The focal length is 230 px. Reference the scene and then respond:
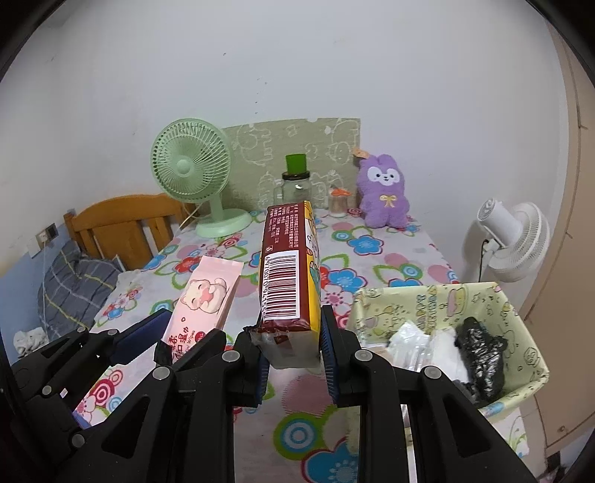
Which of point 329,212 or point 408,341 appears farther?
point 329,212

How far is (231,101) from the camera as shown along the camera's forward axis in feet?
1.832

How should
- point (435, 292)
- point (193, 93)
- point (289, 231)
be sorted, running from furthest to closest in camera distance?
point (193, 93), point (435, 292), point (289, 231)

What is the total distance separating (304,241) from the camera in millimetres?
95

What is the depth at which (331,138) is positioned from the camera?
600 millimetres

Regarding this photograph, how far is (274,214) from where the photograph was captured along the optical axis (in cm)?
11.2

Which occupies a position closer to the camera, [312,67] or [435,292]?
[435,292]

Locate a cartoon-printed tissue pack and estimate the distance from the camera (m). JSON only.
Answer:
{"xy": [290, 268], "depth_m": 0.085}

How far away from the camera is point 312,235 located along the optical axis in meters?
0.103

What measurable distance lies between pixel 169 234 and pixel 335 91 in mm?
771

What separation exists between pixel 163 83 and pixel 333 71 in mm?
561

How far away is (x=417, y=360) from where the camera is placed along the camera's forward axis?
0.622 feet

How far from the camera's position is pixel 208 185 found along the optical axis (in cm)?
49.8

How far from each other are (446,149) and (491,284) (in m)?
0.560

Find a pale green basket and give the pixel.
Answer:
[521, 316]

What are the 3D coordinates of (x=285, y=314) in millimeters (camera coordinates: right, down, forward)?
(-3, 19, 72)

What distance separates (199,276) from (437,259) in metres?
0.463

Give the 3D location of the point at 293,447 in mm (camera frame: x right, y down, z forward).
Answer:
(-2, 195, 172)

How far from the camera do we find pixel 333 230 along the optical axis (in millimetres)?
572
